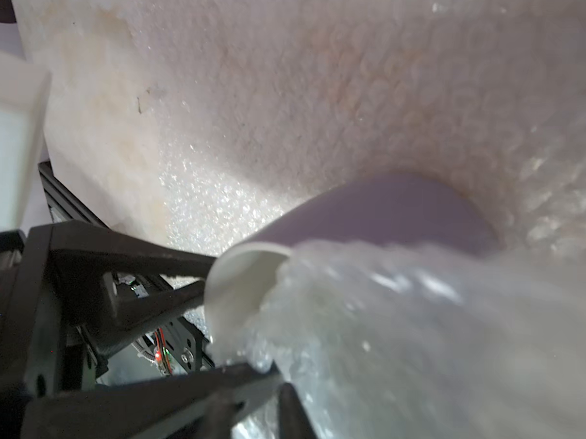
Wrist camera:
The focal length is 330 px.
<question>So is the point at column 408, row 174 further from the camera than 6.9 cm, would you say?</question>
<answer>Yes.</answer>
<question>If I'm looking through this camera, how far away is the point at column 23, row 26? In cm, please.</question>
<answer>About 36.5 cm.</answer>
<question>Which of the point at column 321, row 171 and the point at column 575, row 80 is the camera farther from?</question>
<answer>The point at column 321, row 171.</answer>
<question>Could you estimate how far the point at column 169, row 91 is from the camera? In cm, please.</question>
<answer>About 23.1 cm.</answer>
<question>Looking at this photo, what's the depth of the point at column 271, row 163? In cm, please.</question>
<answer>About 19.5 cm.</answer>
